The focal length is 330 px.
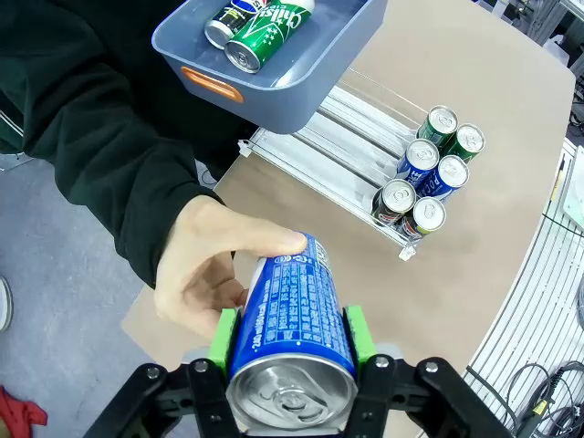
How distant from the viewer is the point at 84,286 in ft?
4.953

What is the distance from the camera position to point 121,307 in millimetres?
1478

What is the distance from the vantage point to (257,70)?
357 mm

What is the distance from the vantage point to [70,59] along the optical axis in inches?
11.74

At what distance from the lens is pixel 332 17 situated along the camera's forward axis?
37.9 cm

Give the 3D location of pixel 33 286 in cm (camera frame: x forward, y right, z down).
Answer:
(152.3, -158.7, 39.5)

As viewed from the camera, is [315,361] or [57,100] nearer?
[315,361]

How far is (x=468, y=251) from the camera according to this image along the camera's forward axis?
1.845 ft

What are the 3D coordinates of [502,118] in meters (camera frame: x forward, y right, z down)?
(0.611, 0.468, -0.232)

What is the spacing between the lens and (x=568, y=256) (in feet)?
2.167

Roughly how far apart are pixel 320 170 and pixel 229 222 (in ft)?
1.393

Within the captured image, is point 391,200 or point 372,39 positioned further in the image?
point 372,39

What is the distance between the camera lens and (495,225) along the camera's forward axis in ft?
1.861

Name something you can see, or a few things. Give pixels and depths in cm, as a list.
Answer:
- slim blue aluminium can [287, 301]: 12.8 cm

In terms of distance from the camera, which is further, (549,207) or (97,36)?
(549,207)

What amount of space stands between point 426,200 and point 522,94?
48.0cm

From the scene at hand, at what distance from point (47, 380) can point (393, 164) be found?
6.952 ft

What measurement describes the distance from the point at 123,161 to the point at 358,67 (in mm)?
556
